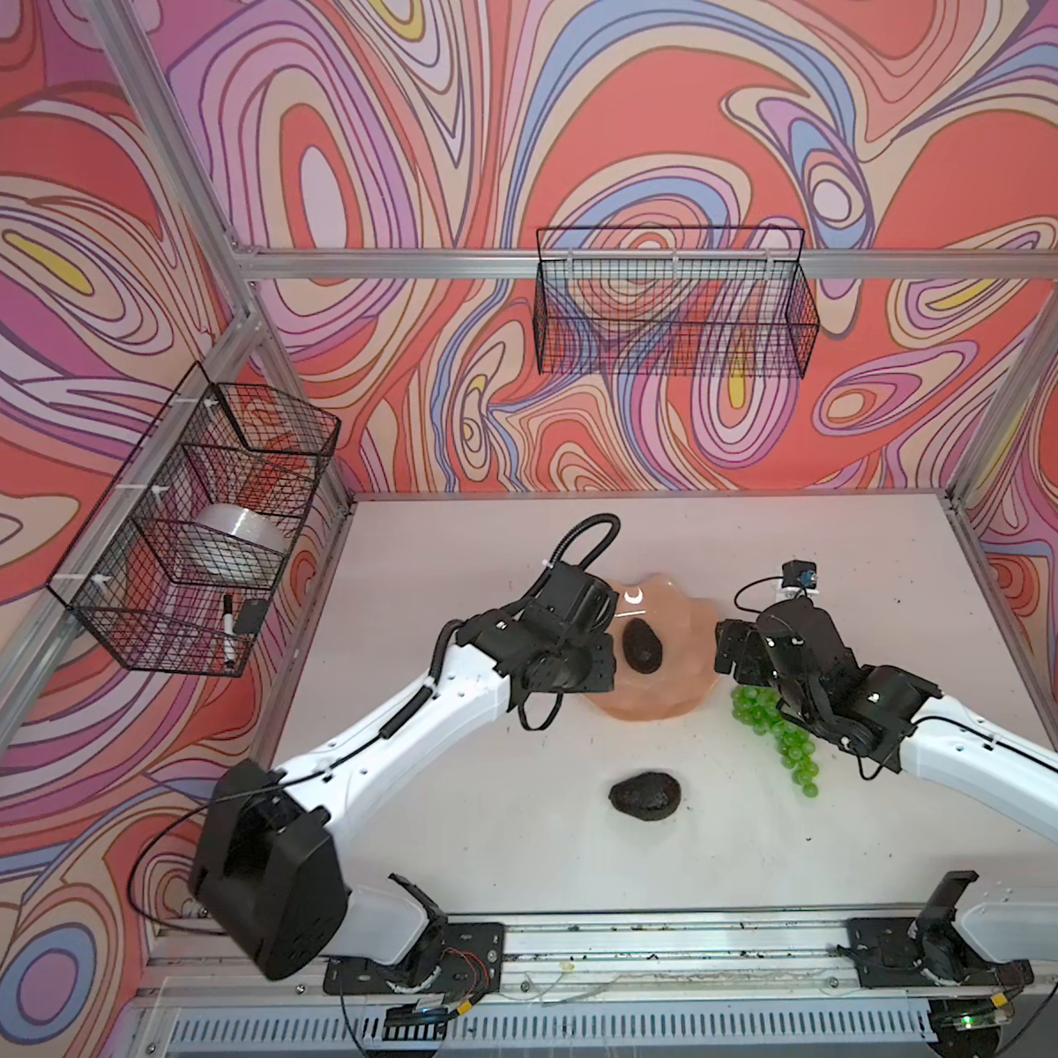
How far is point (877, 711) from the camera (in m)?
0.572
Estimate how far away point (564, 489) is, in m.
1.274
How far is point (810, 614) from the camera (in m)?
0.603
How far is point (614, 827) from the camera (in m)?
0.844
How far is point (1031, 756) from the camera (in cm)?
49.3
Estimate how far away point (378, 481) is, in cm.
124.6
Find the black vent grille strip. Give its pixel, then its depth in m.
(845, 1024), 0.716 m
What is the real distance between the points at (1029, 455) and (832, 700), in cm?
74.8
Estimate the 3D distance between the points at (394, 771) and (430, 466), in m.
0.845
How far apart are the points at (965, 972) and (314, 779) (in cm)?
68.1
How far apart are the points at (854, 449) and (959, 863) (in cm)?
70.3
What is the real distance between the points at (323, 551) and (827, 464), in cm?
96.5
